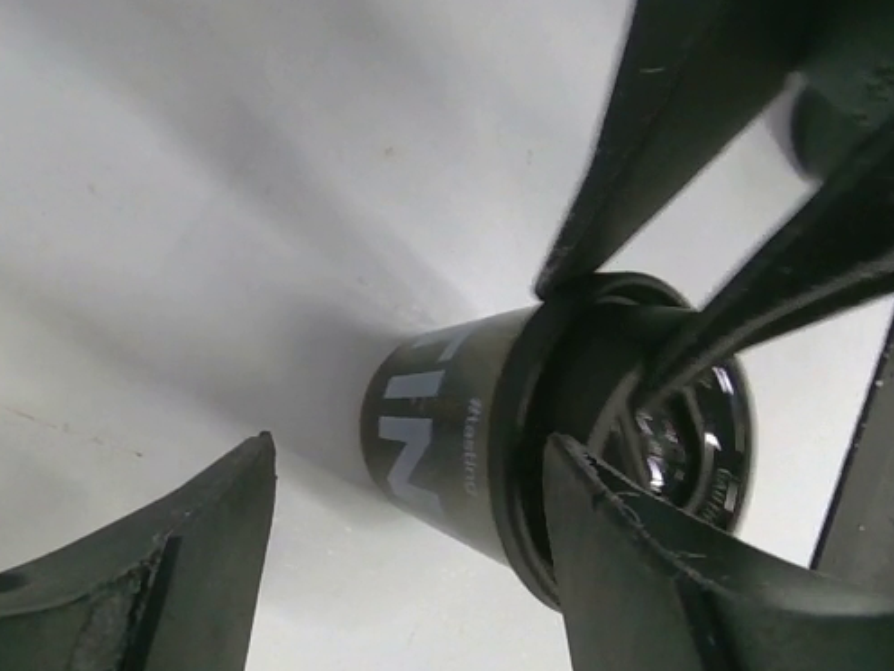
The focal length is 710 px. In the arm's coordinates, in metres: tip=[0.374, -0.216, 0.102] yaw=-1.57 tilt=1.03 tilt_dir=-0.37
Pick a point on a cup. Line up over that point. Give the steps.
Cup: pixel (437, 419)
Where the gripper would land: (255, 435)
Gap right in the image ~ 0.031 m
Gap up in the image ~ 0.007 m
Image right, in the arm's axes = (cos(yaw), sin(yaw)) = (cos(-1.57), sin(-1.57)) = (0.001, -1.000)
Image up, in the arm's axes = (-sin(yaw), cos(yaw)) = (1.000, 0.001)
Move = gap right * image right + gap up * image up = 0.031 * (0.001, -1.000) + 0.007 * (1.000, 0.001) = (0.007, -0.031) m
Target = tip + move = (0.374, -0.216) + (0.007, -0.031) = (0.381, -0.247) m
Distance to move = sqrt(0.007**2 + (-0.031)**2) = 0.032 m
Lined up to begin with (within 0.02 m)? 0.032 >= 0.02, so no
